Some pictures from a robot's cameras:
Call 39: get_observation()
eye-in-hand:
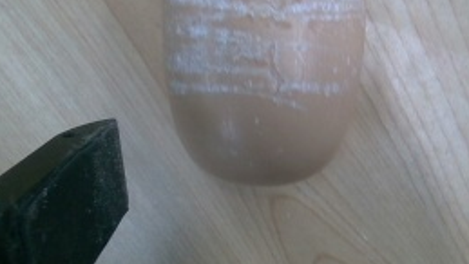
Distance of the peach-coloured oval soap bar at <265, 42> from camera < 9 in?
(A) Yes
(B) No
A
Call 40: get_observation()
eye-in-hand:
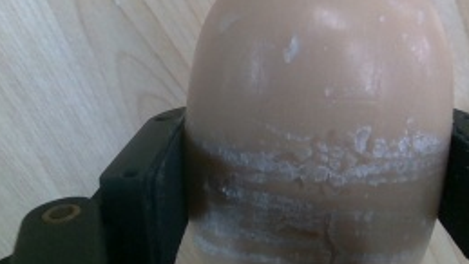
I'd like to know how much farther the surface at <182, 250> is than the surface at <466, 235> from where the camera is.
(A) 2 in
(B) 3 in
B
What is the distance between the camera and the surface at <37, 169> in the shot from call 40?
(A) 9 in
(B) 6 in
B
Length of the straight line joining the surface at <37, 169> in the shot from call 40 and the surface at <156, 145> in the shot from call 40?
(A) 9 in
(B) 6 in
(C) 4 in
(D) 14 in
C
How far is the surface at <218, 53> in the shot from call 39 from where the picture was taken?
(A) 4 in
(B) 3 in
A
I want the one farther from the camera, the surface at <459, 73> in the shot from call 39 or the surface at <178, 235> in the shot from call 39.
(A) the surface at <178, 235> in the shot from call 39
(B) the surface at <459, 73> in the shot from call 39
A
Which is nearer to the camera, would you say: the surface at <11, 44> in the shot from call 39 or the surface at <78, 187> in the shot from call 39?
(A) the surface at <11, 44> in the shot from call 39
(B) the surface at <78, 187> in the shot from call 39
B
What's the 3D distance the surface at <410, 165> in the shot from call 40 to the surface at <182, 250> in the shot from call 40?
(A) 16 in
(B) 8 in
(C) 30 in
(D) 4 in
D
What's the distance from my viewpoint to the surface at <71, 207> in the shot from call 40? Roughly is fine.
3 in
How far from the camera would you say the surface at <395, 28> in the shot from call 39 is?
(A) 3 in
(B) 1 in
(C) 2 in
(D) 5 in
D
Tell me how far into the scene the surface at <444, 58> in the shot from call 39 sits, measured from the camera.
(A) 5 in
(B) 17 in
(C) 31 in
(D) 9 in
A
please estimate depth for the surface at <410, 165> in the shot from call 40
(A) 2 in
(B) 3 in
B
